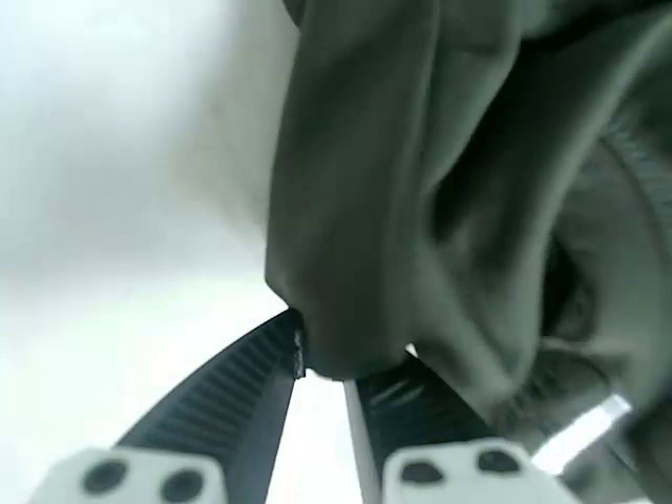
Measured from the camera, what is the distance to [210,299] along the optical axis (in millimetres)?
142

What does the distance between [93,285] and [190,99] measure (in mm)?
60

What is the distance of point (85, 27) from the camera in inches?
4.45

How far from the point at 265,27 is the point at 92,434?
0.131m

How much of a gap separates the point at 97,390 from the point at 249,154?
8.6 centimetres

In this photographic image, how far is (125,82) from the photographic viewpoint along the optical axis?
0.386ft

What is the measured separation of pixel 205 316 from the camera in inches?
5.64

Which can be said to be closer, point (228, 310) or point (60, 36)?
point (60, 36)

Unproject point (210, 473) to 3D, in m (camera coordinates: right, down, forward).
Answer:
(-0.021, 0.034, 0.073)

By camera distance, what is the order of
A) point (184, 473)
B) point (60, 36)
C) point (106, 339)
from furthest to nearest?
point (106, 339) → point (60, 36) → point (184, 473)

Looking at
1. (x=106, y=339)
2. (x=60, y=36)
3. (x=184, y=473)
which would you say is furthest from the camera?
(x=106, y=339)

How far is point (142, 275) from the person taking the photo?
136 mm

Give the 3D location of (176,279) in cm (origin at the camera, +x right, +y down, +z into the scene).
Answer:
(-4.9, 0.8, 13.8)

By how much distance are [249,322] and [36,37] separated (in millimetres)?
92

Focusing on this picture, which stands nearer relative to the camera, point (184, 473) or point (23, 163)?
point (184, 473)

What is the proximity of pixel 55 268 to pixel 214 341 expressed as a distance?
4.9cm

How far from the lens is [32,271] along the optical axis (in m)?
0.131

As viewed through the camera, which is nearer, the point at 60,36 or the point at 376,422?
the point at 376,422

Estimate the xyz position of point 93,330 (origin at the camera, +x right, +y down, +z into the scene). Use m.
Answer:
(-0.074, 0.023, 0.139)

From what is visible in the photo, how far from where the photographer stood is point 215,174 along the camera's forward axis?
0.130 m

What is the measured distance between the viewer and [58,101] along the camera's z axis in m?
0.118

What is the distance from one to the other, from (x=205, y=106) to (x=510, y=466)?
0.348 feet

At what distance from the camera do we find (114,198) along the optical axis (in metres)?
0.127
